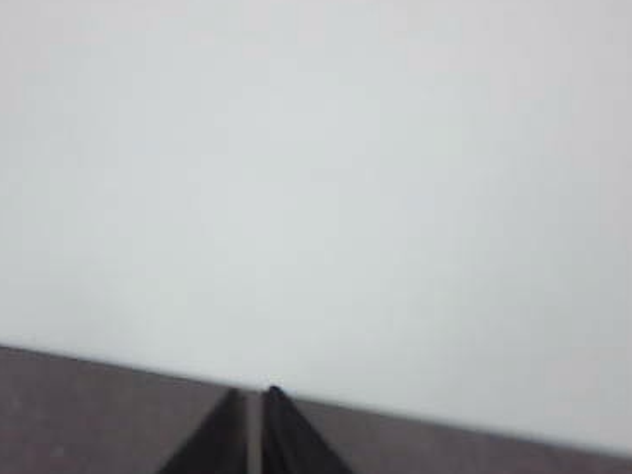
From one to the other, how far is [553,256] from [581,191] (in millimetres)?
76

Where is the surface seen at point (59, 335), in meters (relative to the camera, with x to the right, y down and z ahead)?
(-0.261, 0.101, 0.780)

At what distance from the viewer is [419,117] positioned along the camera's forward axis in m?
0.789

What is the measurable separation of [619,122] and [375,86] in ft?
0.870

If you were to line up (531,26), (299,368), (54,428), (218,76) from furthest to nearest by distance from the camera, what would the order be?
(299,368) → (531,26) → (218,76) → (54,428)

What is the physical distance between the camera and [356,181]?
31.33 inches

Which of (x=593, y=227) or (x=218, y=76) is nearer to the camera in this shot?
(x=218, y=76)

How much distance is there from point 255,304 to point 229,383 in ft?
0.308

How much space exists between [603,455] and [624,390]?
8.1cm

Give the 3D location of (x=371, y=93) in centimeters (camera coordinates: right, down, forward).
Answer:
(5.4, -14.1, 77.0)

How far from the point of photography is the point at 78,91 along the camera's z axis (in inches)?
27.91

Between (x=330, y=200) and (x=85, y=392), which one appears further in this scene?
(x=330, y=200)

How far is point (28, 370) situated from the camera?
743 millimetres

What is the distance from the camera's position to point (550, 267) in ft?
2.876

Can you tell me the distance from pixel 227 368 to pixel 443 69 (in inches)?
15.03

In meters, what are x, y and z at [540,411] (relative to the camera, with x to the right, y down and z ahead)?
(0.260, 0.204, 0.942)

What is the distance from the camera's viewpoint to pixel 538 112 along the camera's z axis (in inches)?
32.03

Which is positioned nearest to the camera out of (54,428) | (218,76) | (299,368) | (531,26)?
(54,428)

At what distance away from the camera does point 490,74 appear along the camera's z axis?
79.0 centimetres

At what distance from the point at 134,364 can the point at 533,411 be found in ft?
1.529

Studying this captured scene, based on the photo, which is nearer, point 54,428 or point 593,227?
point 54,428

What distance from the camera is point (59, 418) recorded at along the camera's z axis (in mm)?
692

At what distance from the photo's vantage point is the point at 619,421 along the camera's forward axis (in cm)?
97.1
